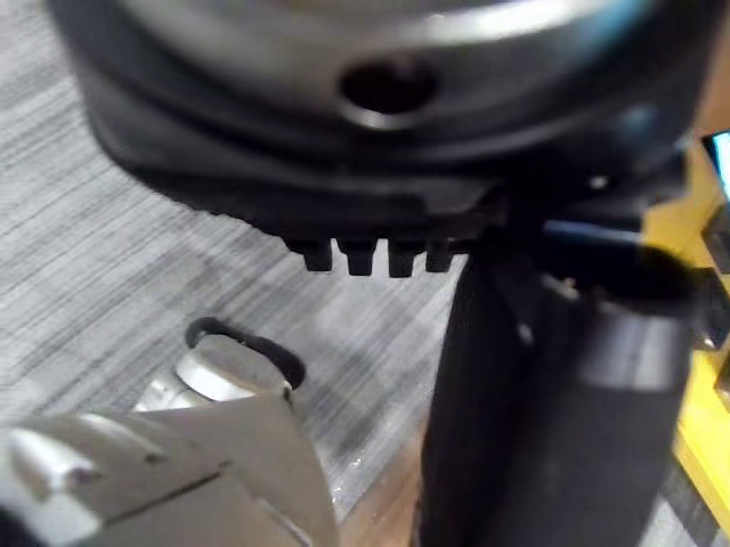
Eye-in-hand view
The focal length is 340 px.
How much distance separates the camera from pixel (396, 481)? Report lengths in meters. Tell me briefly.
Somewhere near 0.550 m.

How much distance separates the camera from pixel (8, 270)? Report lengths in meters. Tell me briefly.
Somewhere near 0.468 m.

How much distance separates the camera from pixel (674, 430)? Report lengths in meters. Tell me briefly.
Somewhere near 0.035 m.

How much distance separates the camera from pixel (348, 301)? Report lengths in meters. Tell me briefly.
Somewhere near 0.621 m.

